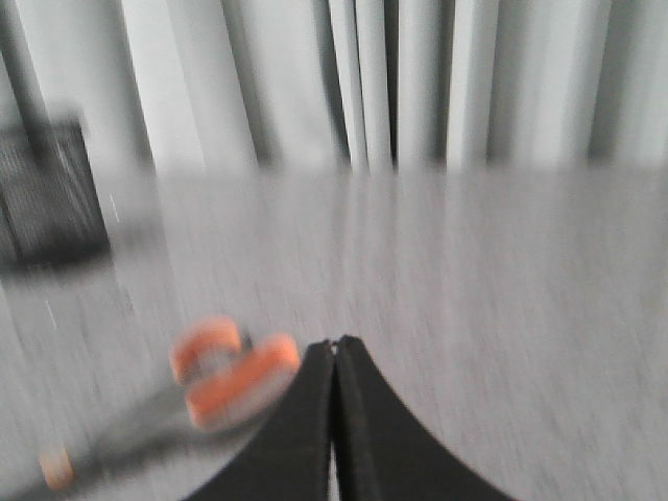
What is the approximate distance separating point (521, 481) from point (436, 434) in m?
0.038

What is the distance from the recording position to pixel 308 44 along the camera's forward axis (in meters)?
0.595

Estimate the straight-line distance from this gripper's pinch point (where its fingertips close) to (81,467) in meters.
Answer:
0.155

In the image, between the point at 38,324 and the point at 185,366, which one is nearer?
the point at 185,366

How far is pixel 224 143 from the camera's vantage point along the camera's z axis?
61.9cm

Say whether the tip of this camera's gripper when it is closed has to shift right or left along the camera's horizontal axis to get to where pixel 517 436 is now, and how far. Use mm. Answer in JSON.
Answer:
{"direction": "right", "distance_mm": 77}

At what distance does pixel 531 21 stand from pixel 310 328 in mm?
448

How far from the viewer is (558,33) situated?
55.5cm

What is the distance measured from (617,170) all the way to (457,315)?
0.375 m

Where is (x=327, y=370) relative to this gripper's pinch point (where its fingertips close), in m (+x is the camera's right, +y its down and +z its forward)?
(-0.003, -0.007, -0.021)

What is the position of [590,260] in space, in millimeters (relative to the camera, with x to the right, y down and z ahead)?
(185, 15, 378)

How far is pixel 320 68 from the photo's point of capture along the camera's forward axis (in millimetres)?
606

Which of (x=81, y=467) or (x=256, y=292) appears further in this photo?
(x=256, y=292)

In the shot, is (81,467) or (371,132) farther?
(371,132)

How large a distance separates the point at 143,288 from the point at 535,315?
0.264 m

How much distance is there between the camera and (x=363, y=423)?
7.9cm

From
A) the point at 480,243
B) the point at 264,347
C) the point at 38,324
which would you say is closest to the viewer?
the point at 264,347

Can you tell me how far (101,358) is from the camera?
291 mm

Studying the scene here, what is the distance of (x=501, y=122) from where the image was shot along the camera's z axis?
2.026ft

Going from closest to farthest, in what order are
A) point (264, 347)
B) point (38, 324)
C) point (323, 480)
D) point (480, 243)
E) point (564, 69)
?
point (323, 480), point (264, 347), point (38, 324), point (480, 243), point (564, 69)

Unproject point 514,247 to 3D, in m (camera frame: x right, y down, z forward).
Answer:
(0.139, 0.006, 0.404)

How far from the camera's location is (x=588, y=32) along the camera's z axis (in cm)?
55.2

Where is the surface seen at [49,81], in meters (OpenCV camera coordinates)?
(-0.339, -0.185, 0.605)

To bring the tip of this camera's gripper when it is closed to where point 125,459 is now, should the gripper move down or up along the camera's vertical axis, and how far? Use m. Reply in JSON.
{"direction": "down", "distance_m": 0.060}

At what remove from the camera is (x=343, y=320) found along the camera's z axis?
1.033 feet

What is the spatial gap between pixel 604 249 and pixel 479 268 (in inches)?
4.10

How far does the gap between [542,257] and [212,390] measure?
263 millimetres
